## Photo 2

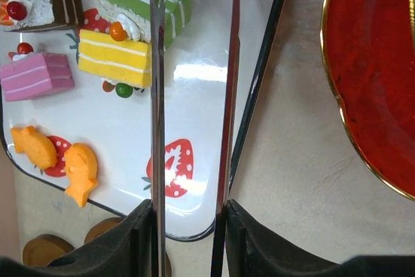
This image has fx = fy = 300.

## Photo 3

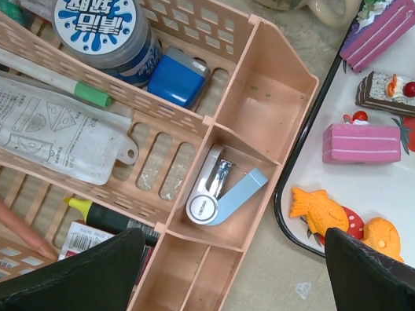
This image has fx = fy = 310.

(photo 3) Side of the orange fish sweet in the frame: right.
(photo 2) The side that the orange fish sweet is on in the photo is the left.
